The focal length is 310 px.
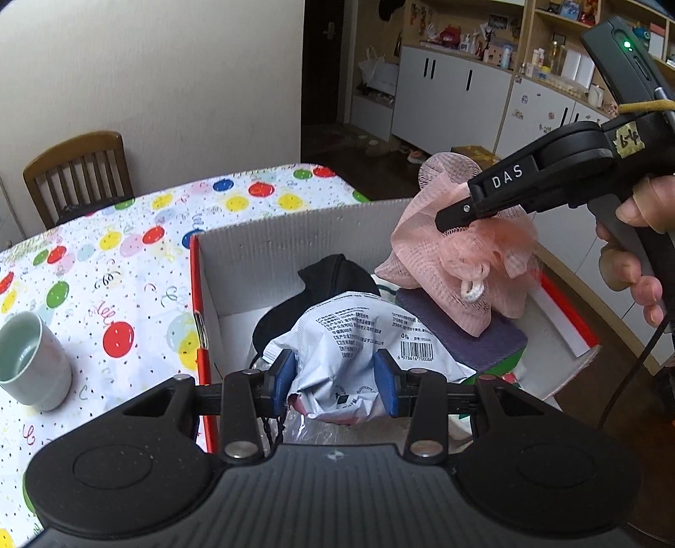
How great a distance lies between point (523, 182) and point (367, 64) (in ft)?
9.983

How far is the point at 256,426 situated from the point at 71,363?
0.333m

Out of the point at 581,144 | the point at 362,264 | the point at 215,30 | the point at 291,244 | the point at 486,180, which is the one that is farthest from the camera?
the point at 215,30

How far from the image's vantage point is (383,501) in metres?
0.045

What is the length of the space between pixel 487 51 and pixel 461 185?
7.389 feet

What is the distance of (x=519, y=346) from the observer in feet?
0.694

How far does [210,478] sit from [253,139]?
133.1 centimetres

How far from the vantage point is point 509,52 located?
1324 millimetres

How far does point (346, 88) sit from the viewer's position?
267.3 centimetres

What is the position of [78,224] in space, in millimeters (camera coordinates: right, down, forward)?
(-465, -103, 429)

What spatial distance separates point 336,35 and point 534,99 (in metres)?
1.988

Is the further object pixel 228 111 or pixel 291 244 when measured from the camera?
pixel 228 111

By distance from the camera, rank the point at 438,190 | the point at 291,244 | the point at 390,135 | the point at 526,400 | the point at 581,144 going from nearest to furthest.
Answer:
the point at 526,400, the point at 581,144, the point at 438,190, the point at 291,244, the point at 390,135

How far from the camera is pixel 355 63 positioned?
97.73 inches

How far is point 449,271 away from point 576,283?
72.24 inches

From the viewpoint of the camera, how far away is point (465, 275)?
191 mm

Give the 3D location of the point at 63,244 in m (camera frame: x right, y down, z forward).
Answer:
(-0.460, -0.062, 0.388)

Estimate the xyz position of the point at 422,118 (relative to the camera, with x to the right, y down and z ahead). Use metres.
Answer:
(0.669, -1.224, 2.099)

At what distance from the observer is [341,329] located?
137mm

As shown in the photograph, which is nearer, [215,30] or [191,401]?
[191,401]

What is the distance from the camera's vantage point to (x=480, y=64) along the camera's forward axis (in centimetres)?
147.6

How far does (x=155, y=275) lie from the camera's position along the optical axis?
0.356 m

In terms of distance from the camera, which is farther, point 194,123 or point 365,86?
point 365,86
